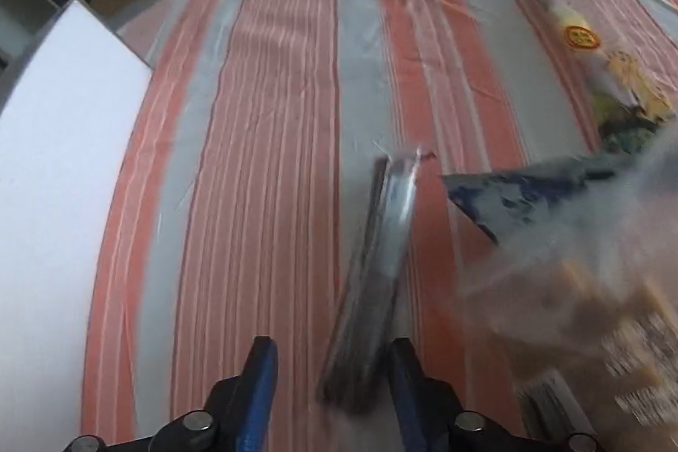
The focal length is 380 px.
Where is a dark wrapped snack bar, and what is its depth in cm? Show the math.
Pixel: (371, 285)
Edge pixels: (348, 272), (400, 285)
Size in pixels = √((400 − 348)² + (285 − 272)²) = 54 px
Physical size ≈ 1.9 cm
Distance = focal length × physical size / size in pixels = 380 × 1.9 / 54 = 13.4 cm
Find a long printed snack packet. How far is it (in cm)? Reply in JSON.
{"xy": [574, 24], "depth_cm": 13.3}
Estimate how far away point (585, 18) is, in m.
0.132
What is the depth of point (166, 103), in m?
0.235
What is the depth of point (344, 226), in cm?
15.0
